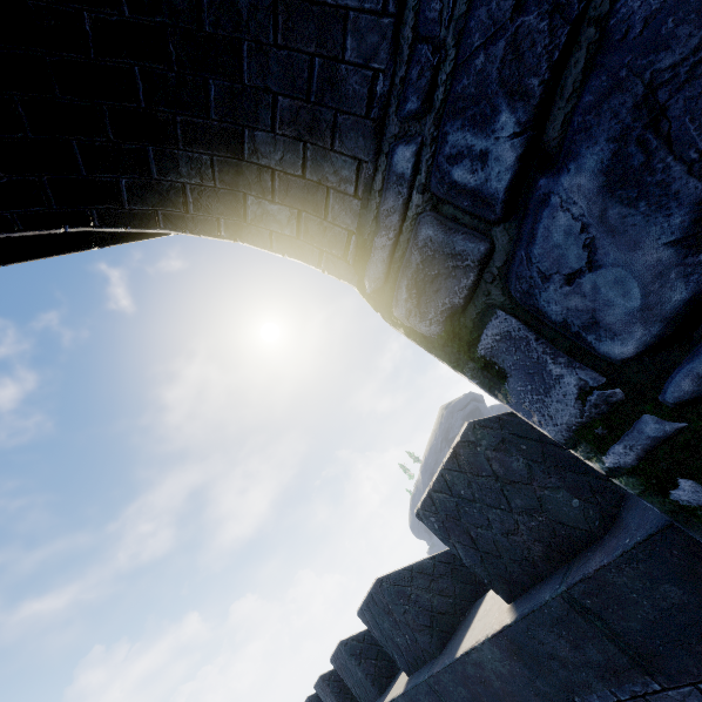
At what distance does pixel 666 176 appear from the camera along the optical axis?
3.44 feet

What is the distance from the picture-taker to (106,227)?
2.19 metres

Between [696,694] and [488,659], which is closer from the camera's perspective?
[696,694]

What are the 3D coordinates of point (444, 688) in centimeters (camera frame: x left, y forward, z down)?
(-92, 366, 332)

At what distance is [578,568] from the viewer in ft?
7.07

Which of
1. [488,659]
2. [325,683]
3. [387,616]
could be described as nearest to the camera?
[488,659]

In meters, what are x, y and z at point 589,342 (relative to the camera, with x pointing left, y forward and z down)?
(-0.87, 1.35, -0.03)

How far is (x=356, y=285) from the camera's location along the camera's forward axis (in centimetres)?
211

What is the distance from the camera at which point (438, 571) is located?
4664 millimetres

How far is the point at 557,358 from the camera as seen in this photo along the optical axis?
1455 millimetres

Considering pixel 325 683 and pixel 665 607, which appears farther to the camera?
pixel 325 683

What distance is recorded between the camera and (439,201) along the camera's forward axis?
1.55 meters

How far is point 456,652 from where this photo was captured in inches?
136

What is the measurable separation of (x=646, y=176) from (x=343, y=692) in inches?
422

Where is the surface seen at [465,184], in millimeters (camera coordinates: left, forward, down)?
(-444, 1454, -643)

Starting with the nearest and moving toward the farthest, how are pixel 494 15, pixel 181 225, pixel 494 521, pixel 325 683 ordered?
pixel 494 15 → pixel 181 225 → pixel 494 521 → pixel 325 683

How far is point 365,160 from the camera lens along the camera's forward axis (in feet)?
5.68

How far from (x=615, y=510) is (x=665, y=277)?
1712 millimetres

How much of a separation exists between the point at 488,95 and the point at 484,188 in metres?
0.29

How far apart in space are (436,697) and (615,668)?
2617 mm

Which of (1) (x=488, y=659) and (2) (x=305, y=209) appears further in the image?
(1) (x=488, y=659)

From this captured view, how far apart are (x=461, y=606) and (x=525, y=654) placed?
2.02 meters

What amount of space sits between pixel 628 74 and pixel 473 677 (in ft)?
13.8
